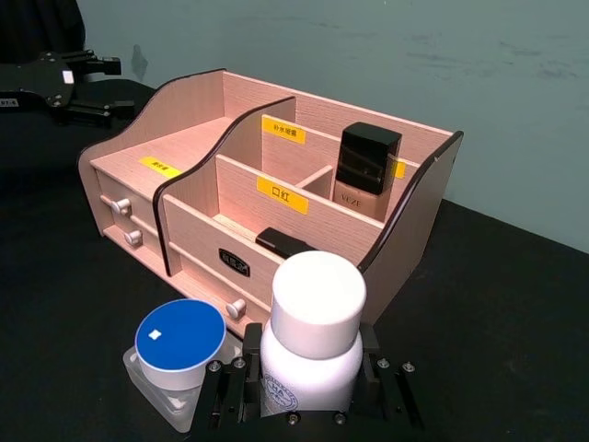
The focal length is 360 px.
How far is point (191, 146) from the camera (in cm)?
37.1
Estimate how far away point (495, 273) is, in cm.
35.5
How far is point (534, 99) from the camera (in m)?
0.375
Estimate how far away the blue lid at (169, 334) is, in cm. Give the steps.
True size ~ 5.3 cm
Opposite edges: (136, 334), (225, 334)
Size in the image = 225 - 136 = 89 px
Depth = focal length * true size / size in the image = 360 * 5.3 / 89 = 21.4 cm
